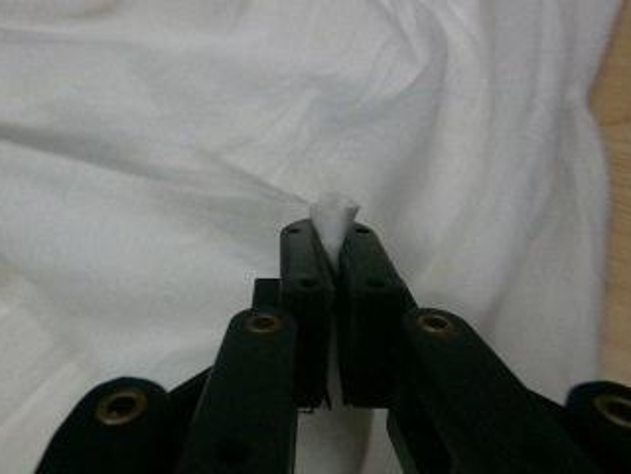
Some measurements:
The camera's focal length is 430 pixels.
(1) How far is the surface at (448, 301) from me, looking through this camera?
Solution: 0.174m
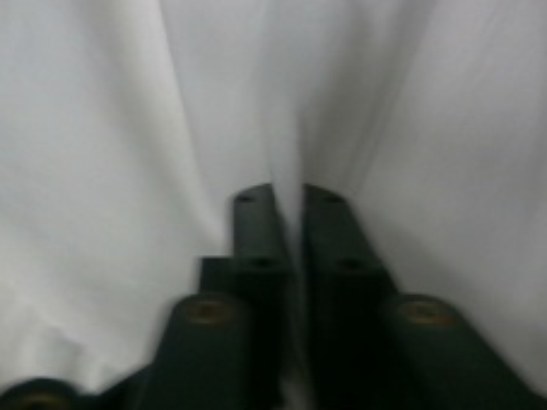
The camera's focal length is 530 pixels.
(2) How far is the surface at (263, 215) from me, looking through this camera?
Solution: 0.087m
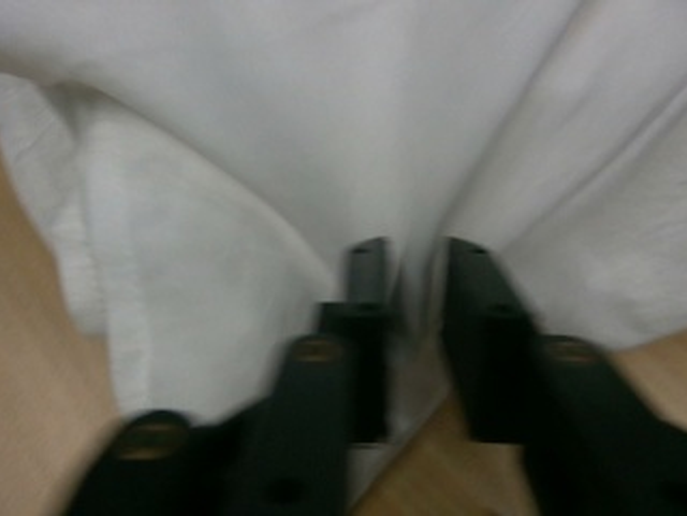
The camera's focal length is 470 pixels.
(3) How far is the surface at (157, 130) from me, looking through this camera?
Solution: 0.169m
